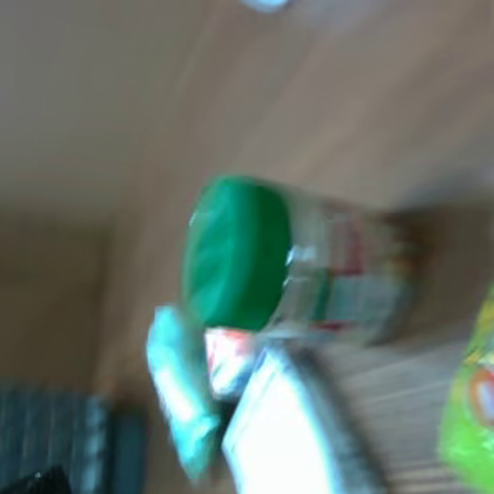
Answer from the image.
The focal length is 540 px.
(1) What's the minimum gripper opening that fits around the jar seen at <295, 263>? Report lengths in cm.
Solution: The span of the jar seen at <295, 263> from edge to edge is 5.8 centimeters.
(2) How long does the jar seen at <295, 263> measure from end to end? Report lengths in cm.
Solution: Lengthwise, the jar seen at <295, 263> comes in at around 9.8 centimeters.
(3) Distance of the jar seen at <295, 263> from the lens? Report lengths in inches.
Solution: The range from the camera to the jar seen at <295, 263> is 8.1 inches.
